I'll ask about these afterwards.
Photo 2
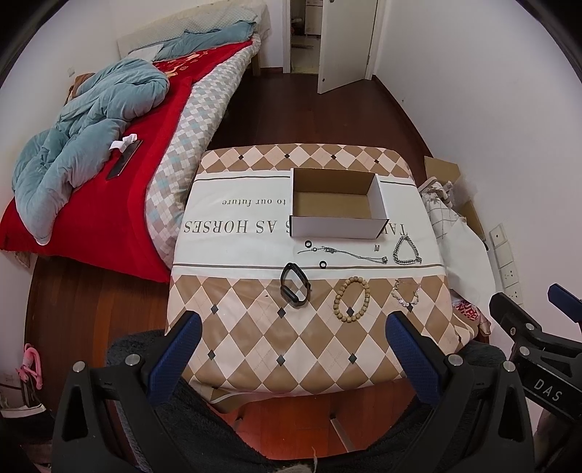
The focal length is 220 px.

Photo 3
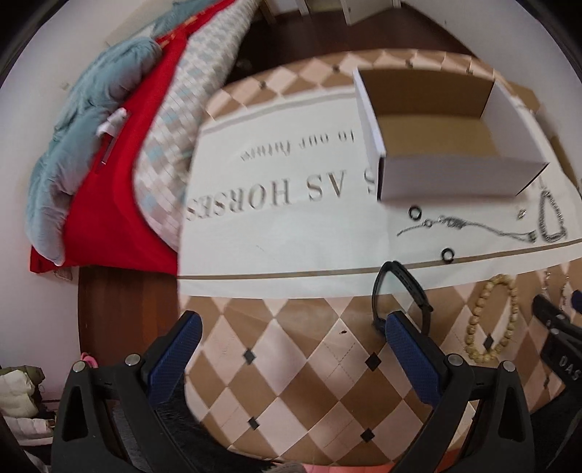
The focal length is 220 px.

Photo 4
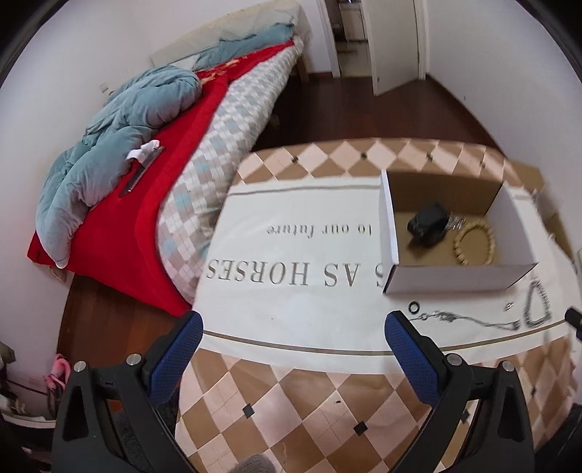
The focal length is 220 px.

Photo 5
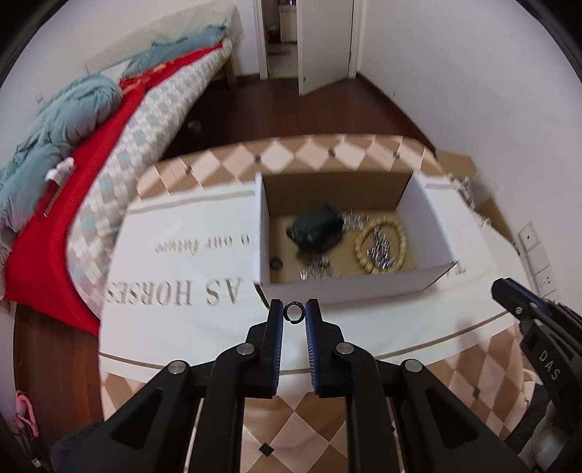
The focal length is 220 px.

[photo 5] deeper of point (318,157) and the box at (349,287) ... point (318,157)
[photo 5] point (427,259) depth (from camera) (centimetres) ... 22
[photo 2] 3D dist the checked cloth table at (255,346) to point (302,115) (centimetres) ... 153
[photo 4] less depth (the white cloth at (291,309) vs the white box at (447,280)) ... white box
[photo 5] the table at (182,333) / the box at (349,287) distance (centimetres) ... 18
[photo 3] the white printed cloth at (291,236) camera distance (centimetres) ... 22
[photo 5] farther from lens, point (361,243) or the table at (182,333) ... point (361,243)
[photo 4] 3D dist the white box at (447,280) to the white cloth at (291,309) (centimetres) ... 17
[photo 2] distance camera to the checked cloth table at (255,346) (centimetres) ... 35
